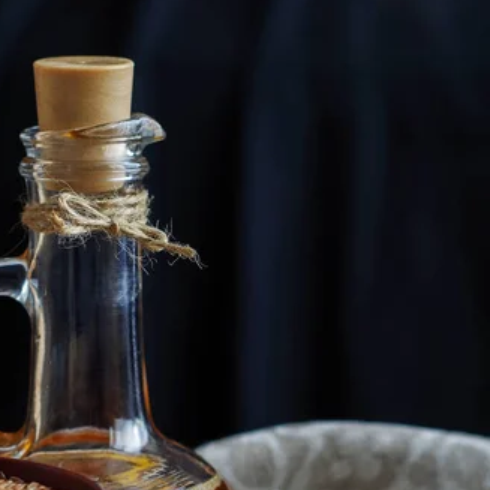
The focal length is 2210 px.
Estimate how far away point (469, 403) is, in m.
0.821
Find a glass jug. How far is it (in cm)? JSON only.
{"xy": [102, 417], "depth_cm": 62.2}
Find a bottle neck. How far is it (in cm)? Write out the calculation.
Position in the image: (89, 345)
Edges: (84, 242), (93, 442)
Size in pixels = √((93 - 84)² + (442 - 242)²) = 200 px
Real size ≈ 5.6 cm
Distance from the camera = focal length · real size / size in pixels = 2210 · 5.6 / 200 = 61.9 cm
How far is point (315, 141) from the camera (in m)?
0.782
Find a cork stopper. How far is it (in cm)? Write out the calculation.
Position in the image: (83, 90)
Edges: (36, 96), (131, 84)
Size in pixels = √((131 - 36)² + (96 - 84)²) = 96 px
Real size ≈ 2.6 cm
Distance from the camera = focal length · real size / size in pixels = 2210 · 2.6 / 96 = 59.9 cm
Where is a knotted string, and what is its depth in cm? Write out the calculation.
Position in the image: (102, 219)
Edges: (26, 206), (195, 250)
Size in pixels = √((195 - 26)² + (250 - 206)²) = 175 px
Real size ≈ 4.8 cm
Distance from the camera = focal length · real size / size in pixels = 2210 · 4.8 / 175 = 60.6 cm
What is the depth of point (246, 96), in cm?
76.7
